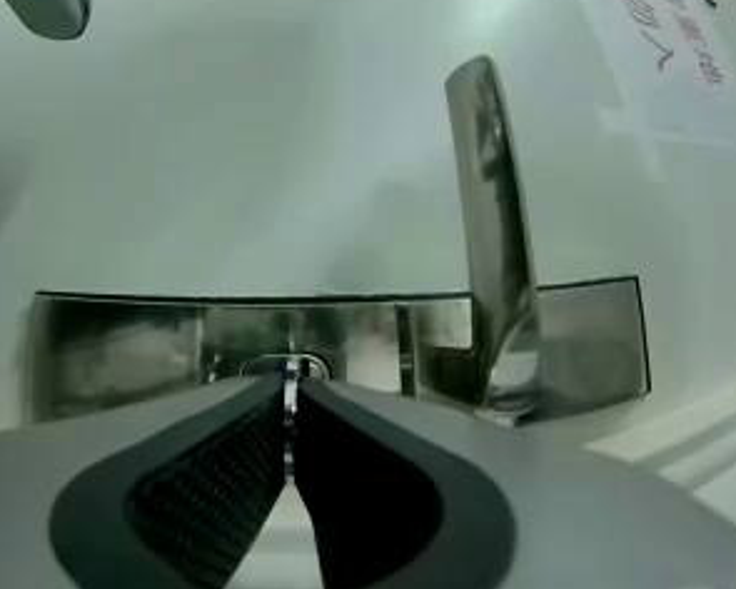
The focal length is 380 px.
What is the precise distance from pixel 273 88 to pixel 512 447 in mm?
196

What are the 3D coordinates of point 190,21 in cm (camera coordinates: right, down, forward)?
(-10.9, -16.6, 17.5)

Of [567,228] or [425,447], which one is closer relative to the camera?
[425,447]

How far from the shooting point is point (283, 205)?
17.8 cm

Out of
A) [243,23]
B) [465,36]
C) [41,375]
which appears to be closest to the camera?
[41,375]

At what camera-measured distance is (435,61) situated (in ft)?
0.671

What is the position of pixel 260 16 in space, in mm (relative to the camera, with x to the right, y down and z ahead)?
(-64, -171, 185)

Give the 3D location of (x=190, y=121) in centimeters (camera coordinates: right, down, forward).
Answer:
(-9.5, -9.0, 17.1)

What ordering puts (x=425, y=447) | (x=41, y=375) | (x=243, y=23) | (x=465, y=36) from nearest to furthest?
(x=425, y=447), (x=41, y=375), (x=243, y=23), (x=465, y=36)

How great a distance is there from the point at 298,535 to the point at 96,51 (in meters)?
0.280

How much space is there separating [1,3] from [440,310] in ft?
1.224

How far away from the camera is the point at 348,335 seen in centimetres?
17.6

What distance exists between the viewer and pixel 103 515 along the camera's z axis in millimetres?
46

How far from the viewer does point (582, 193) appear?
0.703ft

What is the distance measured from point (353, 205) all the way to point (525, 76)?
15.4 cm

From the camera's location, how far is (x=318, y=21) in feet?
0.630

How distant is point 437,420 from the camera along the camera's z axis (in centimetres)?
8.7

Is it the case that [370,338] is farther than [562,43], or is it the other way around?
[562,43]

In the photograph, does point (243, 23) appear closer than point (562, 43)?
Yes

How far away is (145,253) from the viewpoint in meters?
0.162

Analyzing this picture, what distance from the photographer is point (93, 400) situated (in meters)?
0.149

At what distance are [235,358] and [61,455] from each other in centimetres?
11.1

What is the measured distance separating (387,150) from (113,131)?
15.3 centimetres
